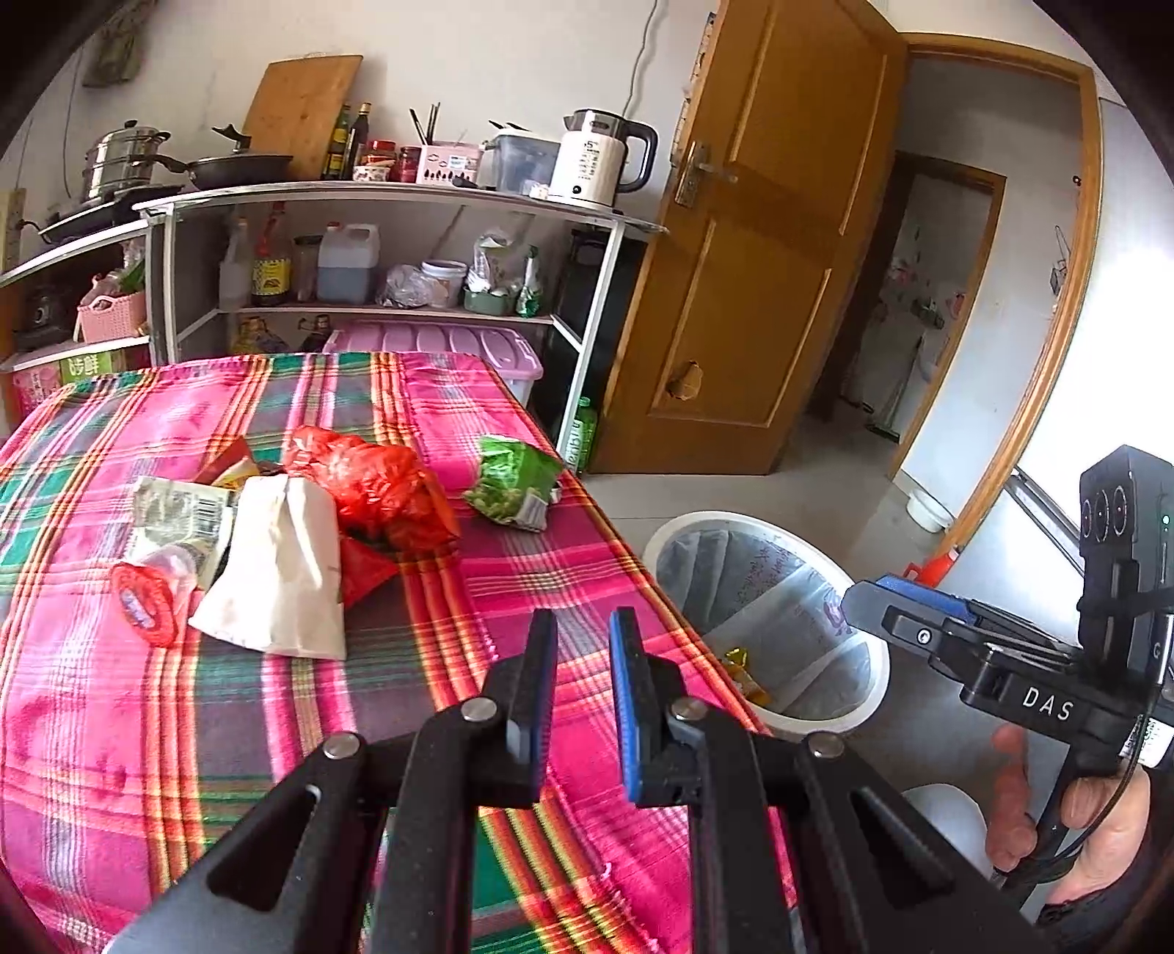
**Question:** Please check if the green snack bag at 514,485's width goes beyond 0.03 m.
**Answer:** Yes.

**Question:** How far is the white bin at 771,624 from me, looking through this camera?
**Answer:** 44.4 cm.

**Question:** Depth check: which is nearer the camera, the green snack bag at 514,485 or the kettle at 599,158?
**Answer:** The green snack bag.

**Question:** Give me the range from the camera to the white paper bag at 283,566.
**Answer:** 16.5 cm.

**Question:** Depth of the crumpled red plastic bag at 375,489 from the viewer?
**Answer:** 21.2 cm.

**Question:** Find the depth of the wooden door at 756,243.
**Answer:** 102.9 cm.

